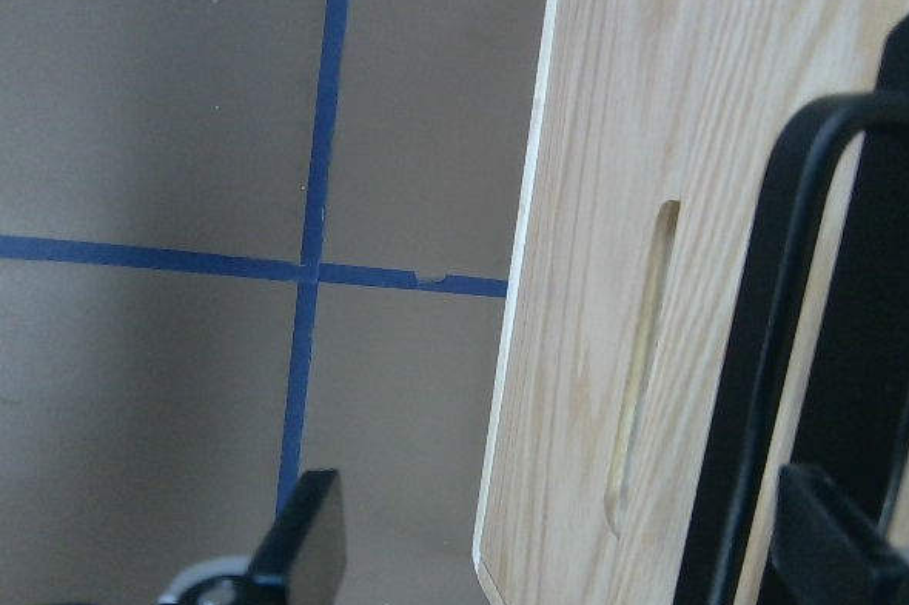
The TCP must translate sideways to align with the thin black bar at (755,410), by 3.9 cm right.
